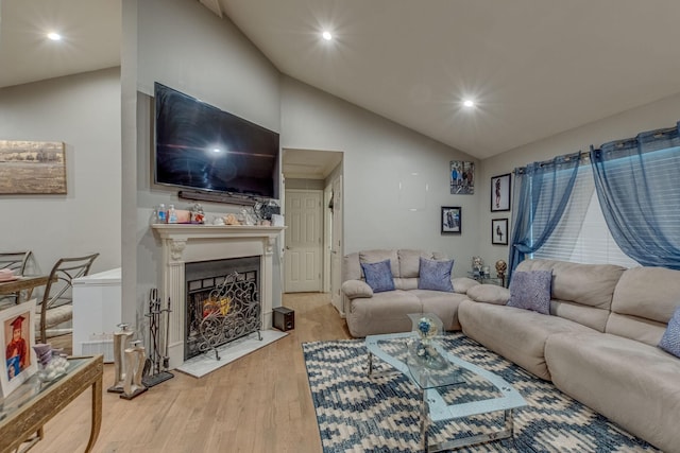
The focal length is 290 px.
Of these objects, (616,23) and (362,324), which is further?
(362,324)

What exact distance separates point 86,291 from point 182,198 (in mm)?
1183

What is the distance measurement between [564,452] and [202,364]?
107 inches

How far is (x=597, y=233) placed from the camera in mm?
3018

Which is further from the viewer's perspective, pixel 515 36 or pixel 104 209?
pixel 104 209

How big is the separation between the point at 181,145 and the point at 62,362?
6.59 ft

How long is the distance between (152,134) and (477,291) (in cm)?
365

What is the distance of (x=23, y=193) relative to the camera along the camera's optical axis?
129 inches

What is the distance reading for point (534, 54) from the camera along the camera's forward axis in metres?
2.38

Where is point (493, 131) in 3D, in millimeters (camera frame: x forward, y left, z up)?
(3734, -1947, 1213)

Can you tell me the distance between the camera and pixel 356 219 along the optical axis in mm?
4234

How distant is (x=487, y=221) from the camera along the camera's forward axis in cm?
446

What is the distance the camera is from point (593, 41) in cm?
211

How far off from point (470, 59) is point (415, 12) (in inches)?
27.2

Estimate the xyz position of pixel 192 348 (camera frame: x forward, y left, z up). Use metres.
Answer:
(2.81, 1.40, -1.16)

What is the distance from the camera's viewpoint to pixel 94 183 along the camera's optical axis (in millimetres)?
3439

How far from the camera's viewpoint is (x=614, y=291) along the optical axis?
255 centimetres

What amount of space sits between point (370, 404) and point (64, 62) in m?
4.56

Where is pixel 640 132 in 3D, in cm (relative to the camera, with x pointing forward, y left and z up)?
(258, -263, 83)

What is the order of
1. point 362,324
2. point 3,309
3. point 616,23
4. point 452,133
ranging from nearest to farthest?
point 3,309 < point 616,23 < point 362,324 < point 452,133

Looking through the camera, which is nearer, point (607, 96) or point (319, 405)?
point (319, 405)

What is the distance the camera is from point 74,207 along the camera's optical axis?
11.1ft

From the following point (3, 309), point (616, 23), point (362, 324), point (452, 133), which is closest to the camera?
point (3, 309)
